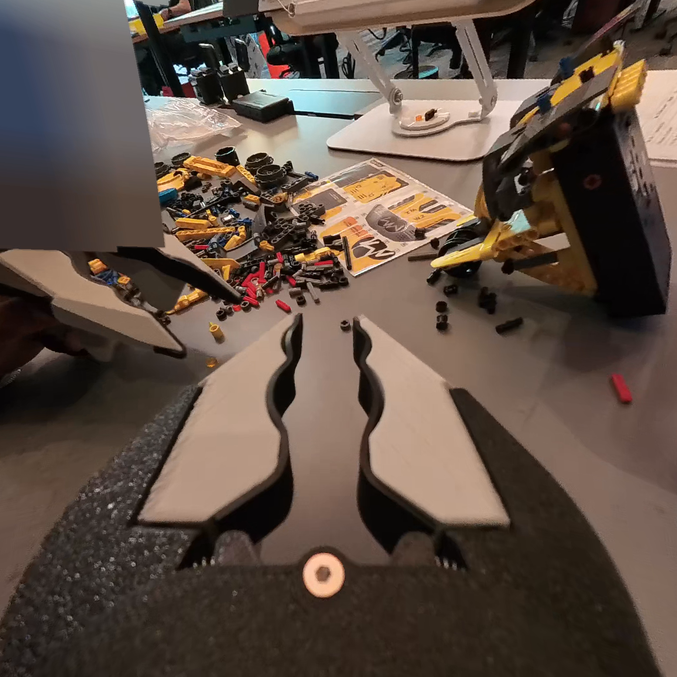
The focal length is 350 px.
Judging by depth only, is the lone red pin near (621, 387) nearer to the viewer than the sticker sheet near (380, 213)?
yes

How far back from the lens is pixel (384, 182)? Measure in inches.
15.3 in

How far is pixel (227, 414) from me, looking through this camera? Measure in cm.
8.5 cm

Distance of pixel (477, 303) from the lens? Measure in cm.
24.3 cm

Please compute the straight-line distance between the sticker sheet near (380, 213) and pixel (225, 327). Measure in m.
0.186 m

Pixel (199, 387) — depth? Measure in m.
0.093 m

